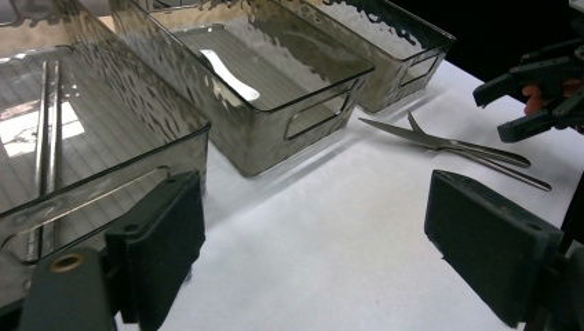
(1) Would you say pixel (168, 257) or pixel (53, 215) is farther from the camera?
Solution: Pixel (53, 215) is further.
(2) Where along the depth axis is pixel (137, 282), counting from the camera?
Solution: The depth is 64 millimetres.
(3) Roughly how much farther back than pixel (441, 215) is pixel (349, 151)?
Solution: Estimated 230 millimetres.
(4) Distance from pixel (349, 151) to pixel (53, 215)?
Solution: Somewhere around 253 millimetres.
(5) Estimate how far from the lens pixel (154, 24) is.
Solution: 264 millimetres from the camera.
